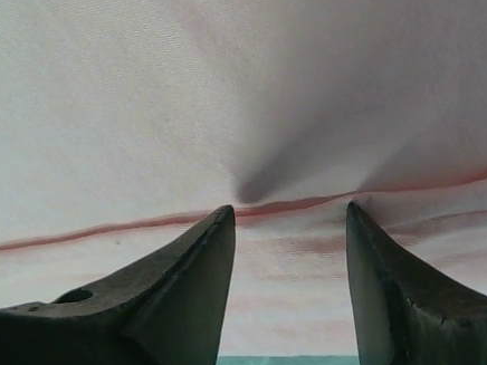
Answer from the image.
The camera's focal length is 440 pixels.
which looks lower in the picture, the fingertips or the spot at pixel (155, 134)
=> The fingertips are lower in the picture.
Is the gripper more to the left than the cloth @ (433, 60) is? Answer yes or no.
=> yes
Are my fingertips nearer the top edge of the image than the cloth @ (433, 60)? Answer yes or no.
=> No.
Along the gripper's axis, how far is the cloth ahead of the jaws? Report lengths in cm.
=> Close to 0.5 centimetres.
